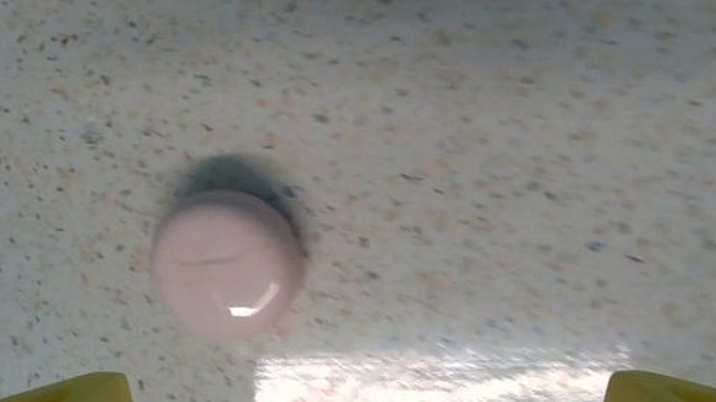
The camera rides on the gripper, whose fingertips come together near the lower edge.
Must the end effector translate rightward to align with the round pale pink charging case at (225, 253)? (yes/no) no
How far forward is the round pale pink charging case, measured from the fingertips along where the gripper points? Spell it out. eighty millimetres
